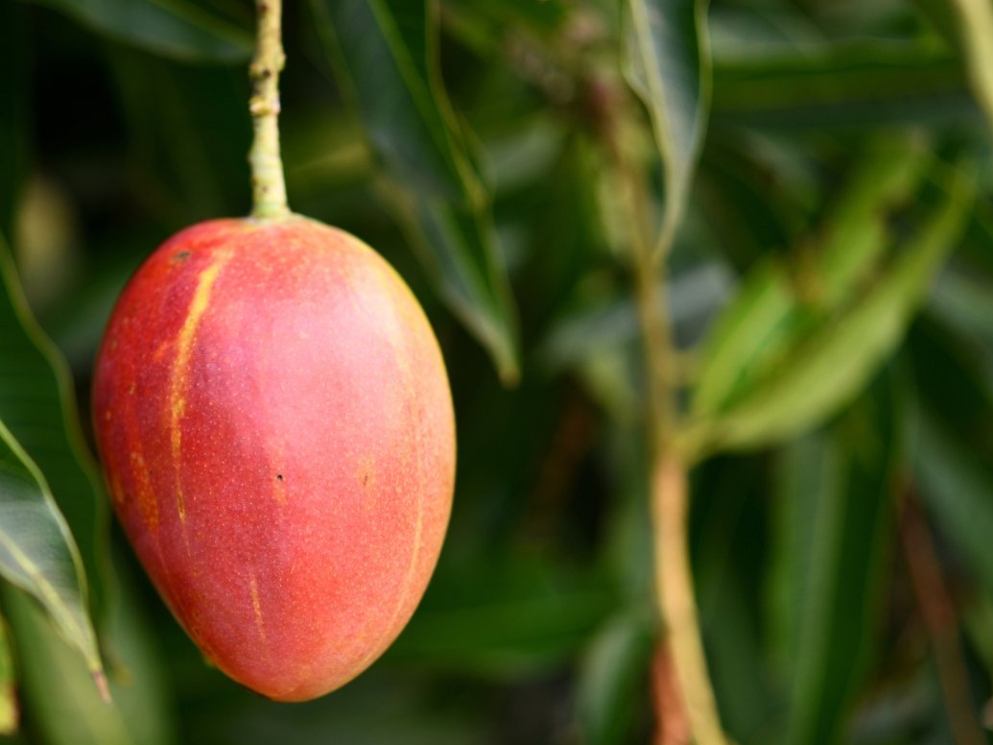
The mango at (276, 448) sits 424 millimetres from the camera.
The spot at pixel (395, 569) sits 444 millimetres from the camera.
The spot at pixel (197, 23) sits 563 millimetres from the camera.
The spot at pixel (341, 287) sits 438 millimetres from the camera.
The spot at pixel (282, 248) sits 447 millimetres from the camera.
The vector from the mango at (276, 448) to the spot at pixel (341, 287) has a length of 40 millimetres.
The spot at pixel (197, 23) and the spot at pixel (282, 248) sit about 138 millimetres from each other.
